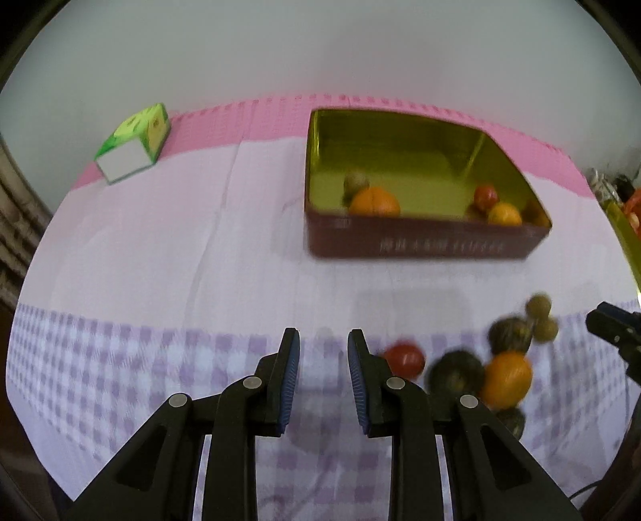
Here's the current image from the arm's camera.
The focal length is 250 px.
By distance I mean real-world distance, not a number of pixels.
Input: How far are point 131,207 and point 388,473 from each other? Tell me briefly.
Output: Roughly 37 centimeters.
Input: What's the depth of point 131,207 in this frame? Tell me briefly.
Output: 24 centimeters, roughly.
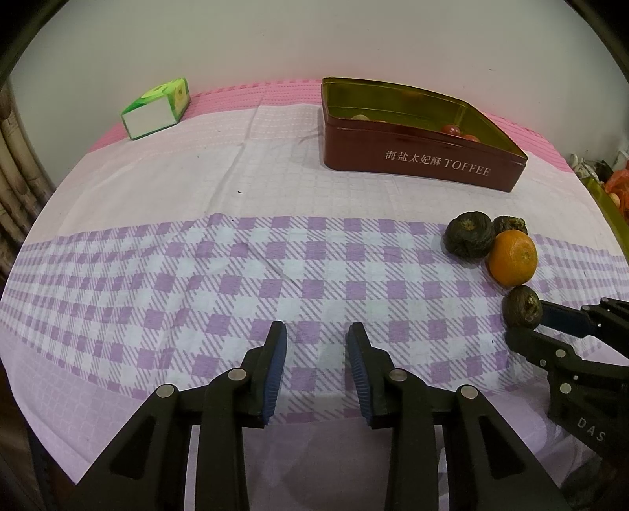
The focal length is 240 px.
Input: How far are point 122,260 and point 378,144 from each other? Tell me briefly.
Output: Roughly 24 centimeters.
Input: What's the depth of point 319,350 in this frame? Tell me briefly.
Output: 12 centimeters, roughly.
